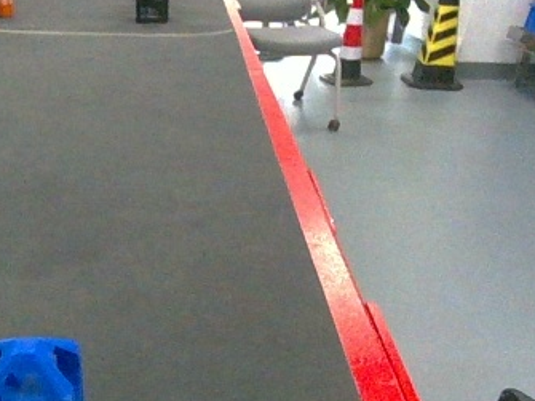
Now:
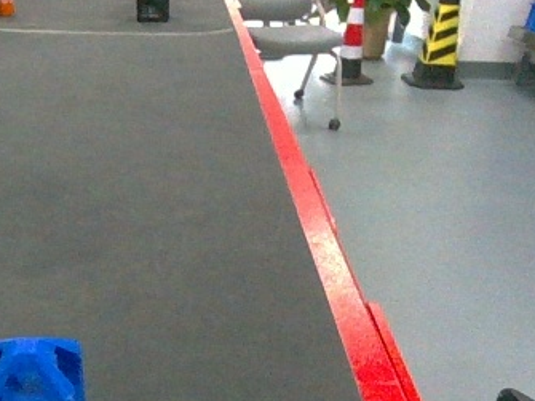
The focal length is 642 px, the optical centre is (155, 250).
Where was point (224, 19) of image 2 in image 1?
[223, 20]
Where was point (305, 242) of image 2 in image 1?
[304, 242]
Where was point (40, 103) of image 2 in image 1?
[40, 104]
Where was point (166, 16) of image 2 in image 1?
[166, 17]
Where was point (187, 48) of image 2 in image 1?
[186, 49]
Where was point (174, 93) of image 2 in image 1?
[174, 94]
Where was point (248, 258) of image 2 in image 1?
[247, 258]
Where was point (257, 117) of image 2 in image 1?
[256, 118]
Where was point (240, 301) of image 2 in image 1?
[239, 301]
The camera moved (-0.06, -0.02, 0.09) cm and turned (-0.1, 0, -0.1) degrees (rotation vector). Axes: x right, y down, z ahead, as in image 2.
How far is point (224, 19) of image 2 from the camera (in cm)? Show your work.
In image 1: (223, 20)
Lens distortion: small
With the camera's turn undone = (223, 20) rotated by (0.1, 0, 0.1) degrees = (223, 19)
Shift in x = 223 - 224 = -1 px, too small to triangulate
Depth by eye ≈ 151.3 cm
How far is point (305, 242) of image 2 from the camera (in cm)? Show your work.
In image 1: (304, 242)
Lens distortion: small
With the camera's turn undone = (304, 242) rotated by (0.1, 0, 0.1) degrees = (304, 241)
Shift in x = 304 - 305 = -1 px, too small to triangulate
Depth by eye ≈ 59.7 cm
